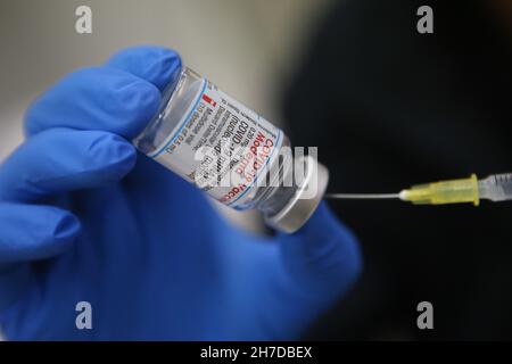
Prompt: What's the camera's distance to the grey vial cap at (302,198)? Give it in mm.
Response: I'd estimate 194 mm.

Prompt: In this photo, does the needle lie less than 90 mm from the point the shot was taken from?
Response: No.

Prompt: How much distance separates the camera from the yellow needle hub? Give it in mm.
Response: Looks like 194 mm.

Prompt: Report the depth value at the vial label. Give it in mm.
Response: 175 mm or so.

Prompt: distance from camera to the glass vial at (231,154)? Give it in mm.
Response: About 176 mm from the camera.

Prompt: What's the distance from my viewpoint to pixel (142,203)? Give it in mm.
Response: It's 224 mm away.

